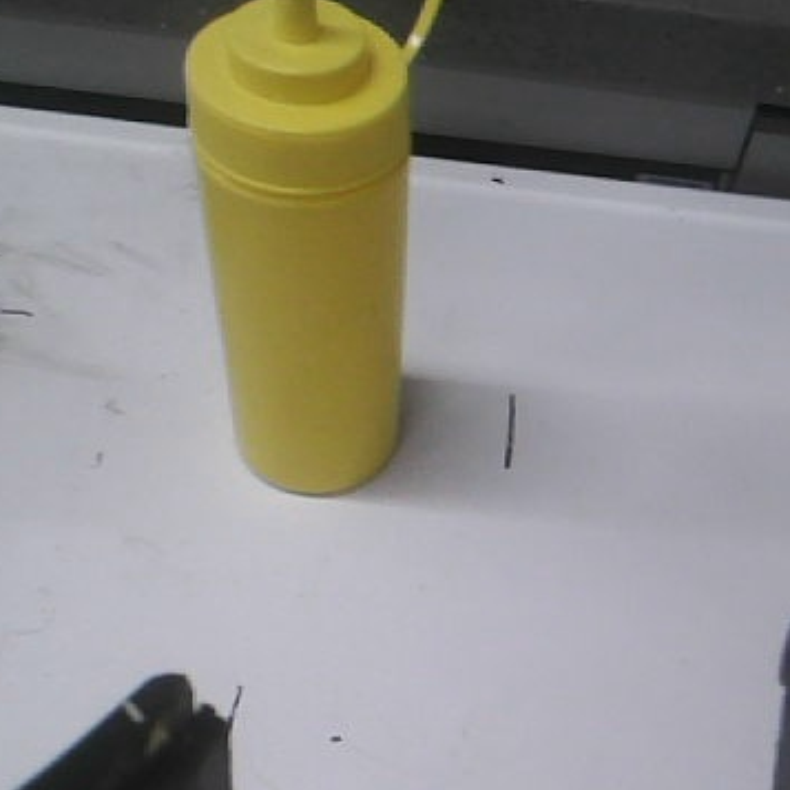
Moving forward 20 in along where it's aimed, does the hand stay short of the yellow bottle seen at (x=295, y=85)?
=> no
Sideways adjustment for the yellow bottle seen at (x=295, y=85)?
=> left 5.0 cm
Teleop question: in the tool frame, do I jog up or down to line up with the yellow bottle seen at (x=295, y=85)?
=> up
